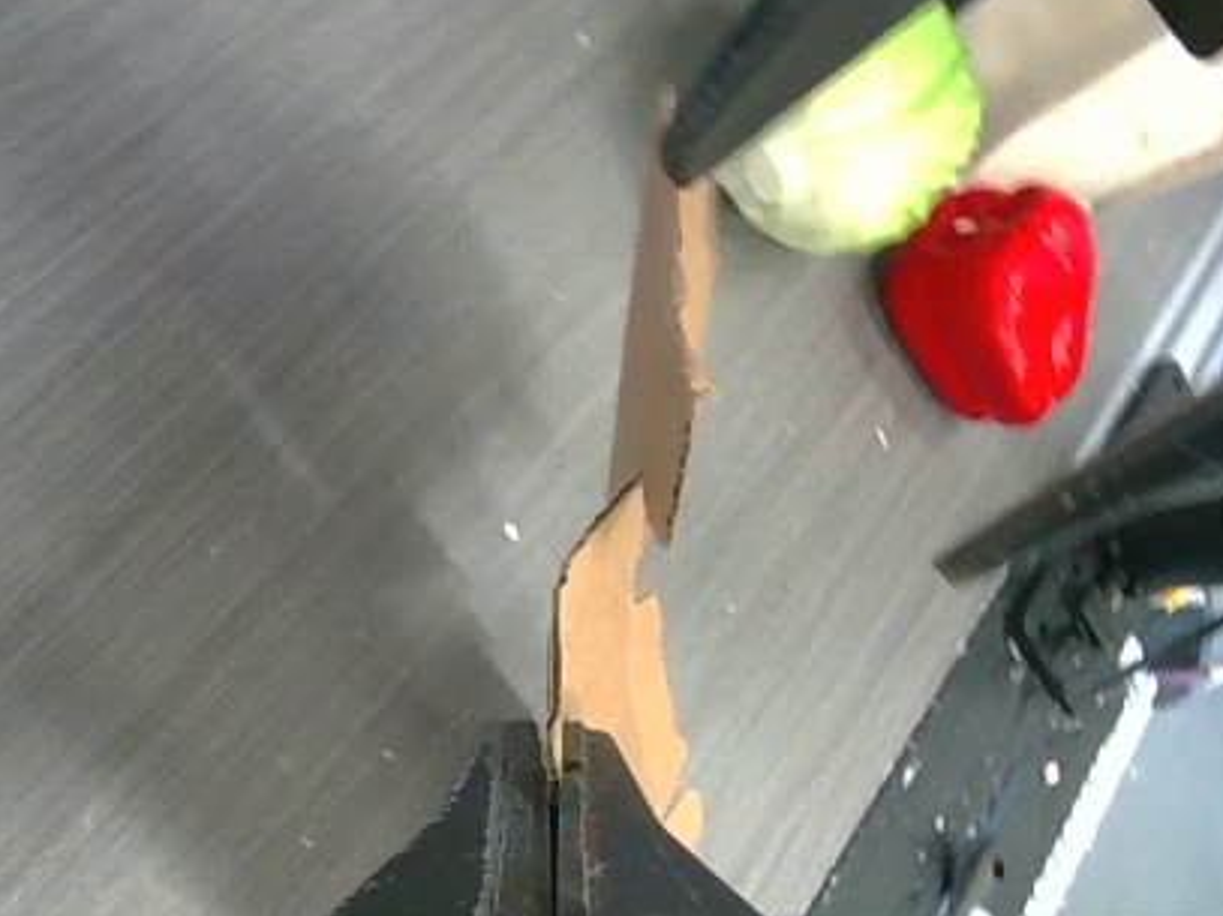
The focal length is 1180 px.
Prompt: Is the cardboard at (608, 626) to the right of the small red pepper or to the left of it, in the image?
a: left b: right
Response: a

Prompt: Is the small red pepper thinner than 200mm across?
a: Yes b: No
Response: a

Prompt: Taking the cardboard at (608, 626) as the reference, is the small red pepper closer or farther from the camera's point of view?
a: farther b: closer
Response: a

